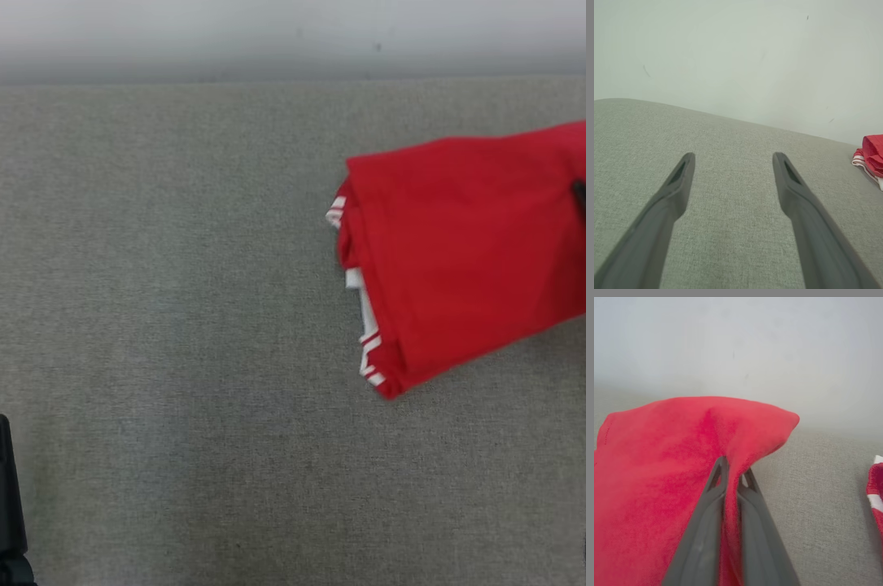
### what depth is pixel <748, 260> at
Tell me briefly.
Around 6.4 inches.

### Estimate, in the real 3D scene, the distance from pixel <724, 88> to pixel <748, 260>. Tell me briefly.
Looks like 17.3 inches.

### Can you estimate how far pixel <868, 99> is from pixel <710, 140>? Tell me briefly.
About 19.3 inches, straight-line.

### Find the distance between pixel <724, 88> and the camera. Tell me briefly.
Maybe 20.7 inches.

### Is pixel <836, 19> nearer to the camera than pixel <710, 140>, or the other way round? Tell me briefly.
That's pixel <710, 140>.

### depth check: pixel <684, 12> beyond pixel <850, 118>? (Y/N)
N

